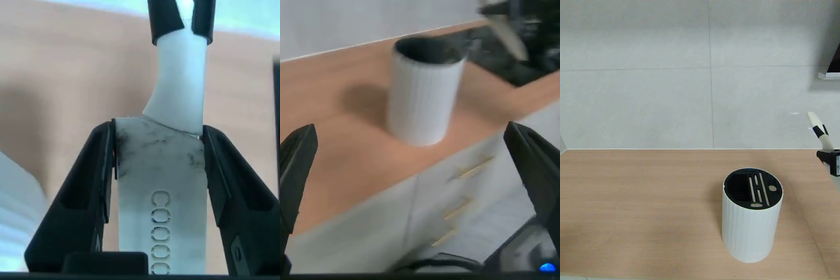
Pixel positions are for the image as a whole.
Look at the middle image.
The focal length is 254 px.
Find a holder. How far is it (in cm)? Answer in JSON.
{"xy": [426, 85], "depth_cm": 46.3}
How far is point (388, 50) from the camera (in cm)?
89.7
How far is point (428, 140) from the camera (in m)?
0.559
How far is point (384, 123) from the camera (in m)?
0.612
